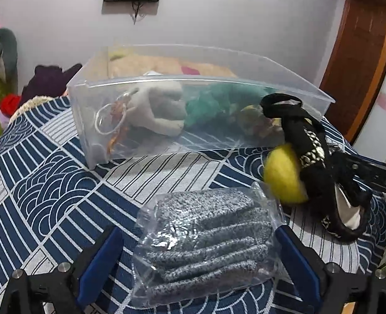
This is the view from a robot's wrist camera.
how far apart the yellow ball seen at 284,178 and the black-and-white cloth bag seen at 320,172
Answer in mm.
27 mm
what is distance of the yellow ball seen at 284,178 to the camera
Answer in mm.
123 mm
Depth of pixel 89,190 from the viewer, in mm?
134 mm
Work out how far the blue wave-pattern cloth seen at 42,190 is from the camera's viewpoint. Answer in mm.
124 mm
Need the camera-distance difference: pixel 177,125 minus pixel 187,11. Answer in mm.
-1021 mm
